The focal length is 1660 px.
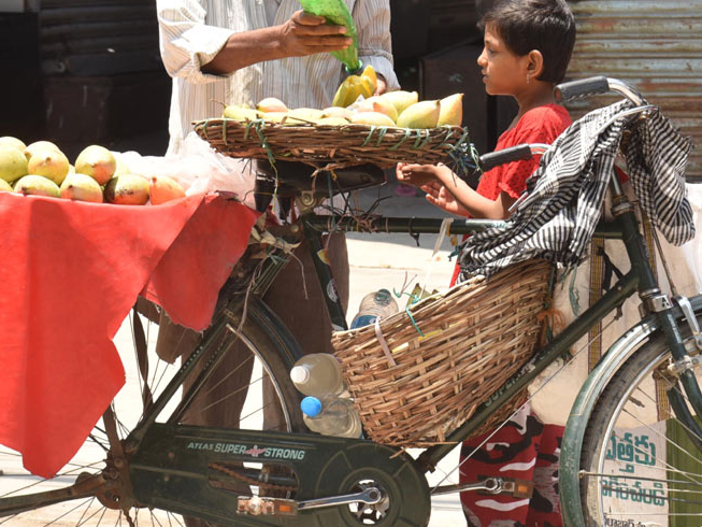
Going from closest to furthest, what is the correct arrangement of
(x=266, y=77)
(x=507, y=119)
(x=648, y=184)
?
1. (x=648, y=184)
2. (x=266, y=77)
3. (x=507, y=119)

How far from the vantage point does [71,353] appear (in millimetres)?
3757

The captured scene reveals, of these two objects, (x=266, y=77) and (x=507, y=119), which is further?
(x=507, y=119)

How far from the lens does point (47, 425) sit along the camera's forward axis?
3737 mm

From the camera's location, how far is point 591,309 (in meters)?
3.70

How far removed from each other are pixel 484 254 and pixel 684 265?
1.58ft

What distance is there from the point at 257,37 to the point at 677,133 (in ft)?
3.31

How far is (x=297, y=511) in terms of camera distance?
3.83 metres

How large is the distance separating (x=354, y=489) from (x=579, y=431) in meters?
0.57

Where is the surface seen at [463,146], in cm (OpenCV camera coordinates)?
(25, -26, 372)

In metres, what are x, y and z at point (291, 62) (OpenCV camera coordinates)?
(-0.15, -0.52, 4.31)

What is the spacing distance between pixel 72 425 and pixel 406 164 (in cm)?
95

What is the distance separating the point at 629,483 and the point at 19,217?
5.35 ft

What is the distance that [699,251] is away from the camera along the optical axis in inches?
149

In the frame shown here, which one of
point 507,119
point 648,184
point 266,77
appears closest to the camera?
point 648,184

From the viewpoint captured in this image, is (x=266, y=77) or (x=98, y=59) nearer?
(x=266, y=77)

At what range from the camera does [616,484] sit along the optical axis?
13.6ft

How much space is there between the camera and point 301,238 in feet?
12.9

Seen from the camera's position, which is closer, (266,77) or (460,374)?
(460,374)

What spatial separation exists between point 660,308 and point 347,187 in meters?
0.76

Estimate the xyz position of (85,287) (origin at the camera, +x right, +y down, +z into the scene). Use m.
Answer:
(-0.60, 0.05, 3.75)

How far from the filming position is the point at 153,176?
3.95 metres

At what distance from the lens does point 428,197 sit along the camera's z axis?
374cm
